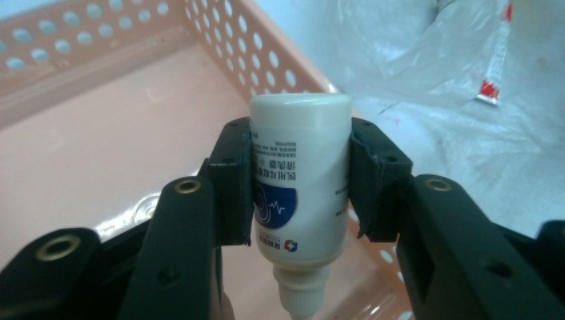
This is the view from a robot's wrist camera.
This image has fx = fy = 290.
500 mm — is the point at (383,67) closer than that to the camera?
yes
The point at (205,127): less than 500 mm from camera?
yes
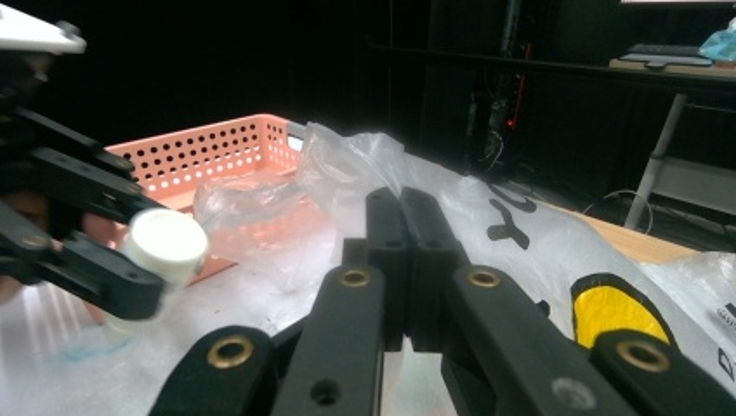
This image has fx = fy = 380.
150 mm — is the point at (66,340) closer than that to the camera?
no
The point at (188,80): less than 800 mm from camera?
no
